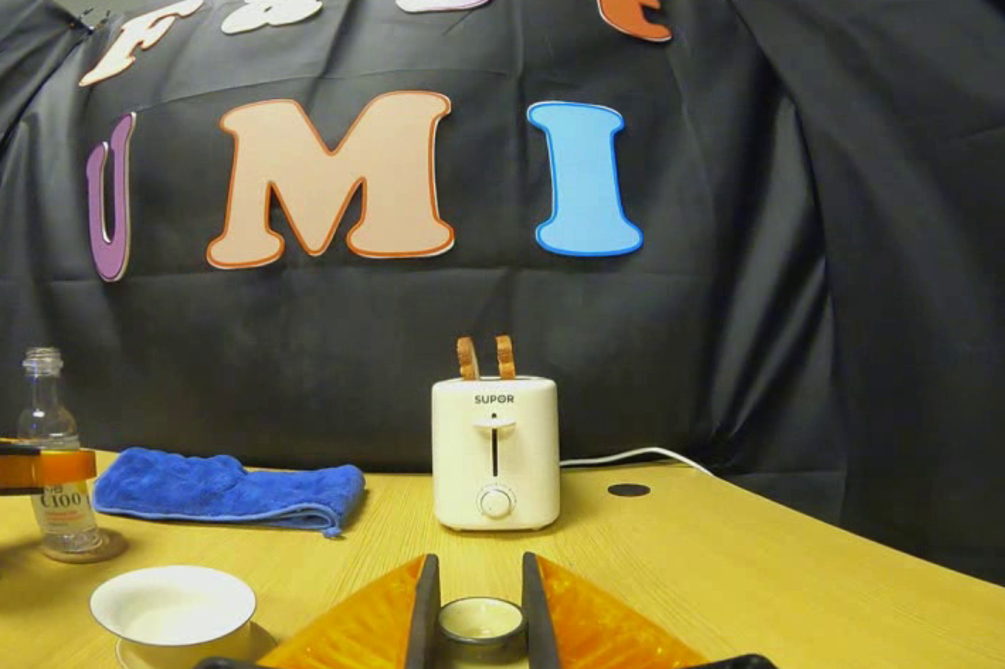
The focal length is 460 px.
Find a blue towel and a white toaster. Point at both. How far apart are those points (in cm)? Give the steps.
Blue towel: at (160, 485), depth ≈ 43.9 cm
White toaster: at (493, 411), depth ≈ 44.1 cm
Gap across the image ≈ 42.5 cm
Depth gap = 44.1 − 43.9 = 0.2 cm
Total distance = √(gap across the image² + depth gap²) = √(42.5² + 0.2²) = 42.5 cm
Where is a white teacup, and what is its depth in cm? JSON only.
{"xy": [173, 610], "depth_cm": 15.5}
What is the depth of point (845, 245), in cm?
52.4
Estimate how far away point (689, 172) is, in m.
0.66
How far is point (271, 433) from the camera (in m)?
0.68
